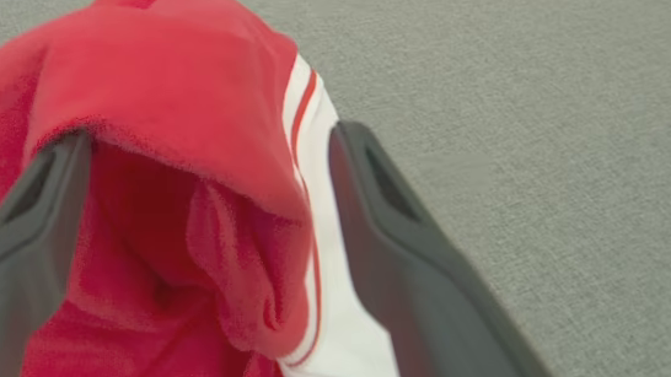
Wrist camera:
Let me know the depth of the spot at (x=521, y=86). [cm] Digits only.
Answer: 35.2
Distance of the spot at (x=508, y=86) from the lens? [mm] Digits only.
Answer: 349
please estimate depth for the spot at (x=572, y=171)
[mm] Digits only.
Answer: 322
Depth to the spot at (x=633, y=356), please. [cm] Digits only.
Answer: 26.8
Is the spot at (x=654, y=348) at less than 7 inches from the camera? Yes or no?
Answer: no
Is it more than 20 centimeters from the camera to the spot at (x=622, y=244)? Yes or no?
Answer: yes
